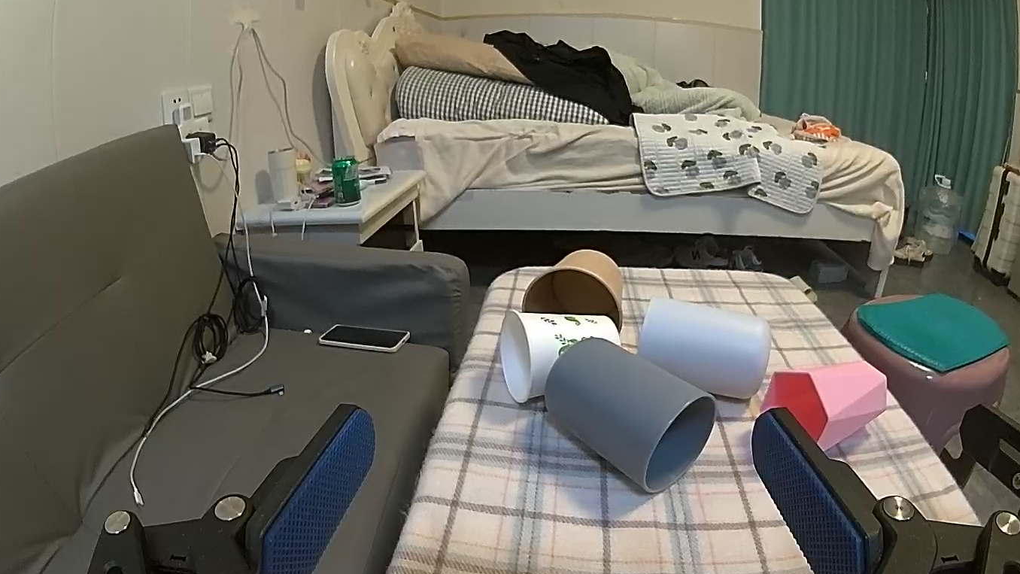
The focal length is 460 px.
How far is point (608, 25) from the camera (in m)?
2.589
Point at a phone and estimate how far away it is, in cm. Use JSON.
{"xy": [371, 339], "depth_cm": 78.5}
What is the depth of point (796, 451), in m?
0.086
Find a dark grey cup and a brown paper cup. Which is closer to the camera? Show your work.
Dark grey cup: at (630, 410), depth ≈ 26.3 cm
Brown paper cup: at (584, 281), depth ≈ 40.4 cm
Compare the depths: 26.3 < 40.4
Closer: dark grey cup
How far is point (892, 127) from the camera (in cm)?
275.6
